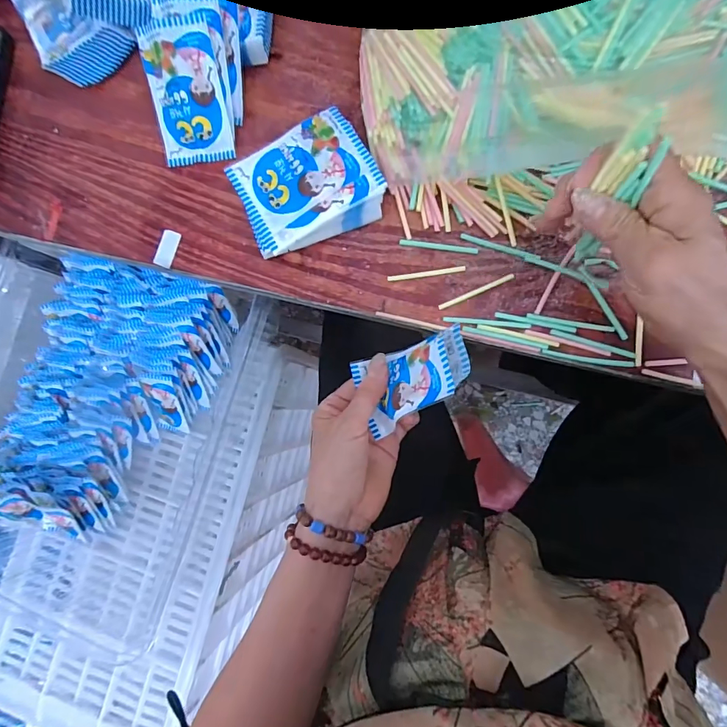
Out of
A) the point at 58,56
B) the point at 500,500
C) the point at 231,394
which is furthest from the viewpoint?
the point at 231,394

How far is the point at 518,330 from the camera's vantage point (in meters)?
0.330

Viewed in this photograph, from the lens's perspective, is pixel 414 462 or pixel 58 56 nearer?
pixel 58 56

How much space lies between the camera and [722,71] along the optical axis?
0.295 meters

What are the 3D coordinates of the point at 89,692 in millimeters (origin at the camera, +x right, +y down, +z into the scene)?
(-372, 445, 591)

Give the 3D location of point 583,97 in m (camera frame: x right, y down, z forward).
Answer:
(0.162, -0.196, 0.317)

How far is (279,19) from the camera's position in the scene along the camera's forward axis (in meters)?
0.386

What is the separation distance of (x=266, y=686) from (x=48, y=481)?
1.362 ft

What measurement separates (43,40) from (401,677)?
1.996 ft

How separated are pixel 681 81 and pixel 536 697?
427mm

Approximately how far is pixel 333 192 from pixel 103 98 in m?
0.261

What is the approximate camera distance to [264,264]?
0.369 metres

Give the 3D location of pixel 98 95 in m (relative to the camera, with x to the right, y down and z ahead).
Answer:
(-0.251, -0.254, 0.408)

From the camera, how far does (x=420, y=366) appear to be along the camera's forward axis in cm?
29.8

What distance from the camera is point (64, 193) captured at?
402 mm

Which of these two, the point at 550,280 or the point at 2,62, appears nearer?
the point at 550,280

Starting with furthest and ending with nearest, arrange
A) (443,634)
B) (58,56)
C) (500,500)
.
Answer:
1. (500,500)
2. (58,56)
3. (443,634)

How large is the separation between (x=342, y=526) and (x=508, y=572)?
143 mm

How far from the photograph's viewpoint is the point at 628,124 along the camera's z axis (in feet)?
1.032

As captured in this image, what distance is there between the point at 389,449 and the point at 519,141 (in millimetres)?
262

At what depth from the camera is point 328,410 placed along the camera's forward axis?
342mm

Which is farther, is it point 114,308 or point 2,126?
point 114,308

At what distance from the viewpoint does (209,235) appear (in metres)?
0.380
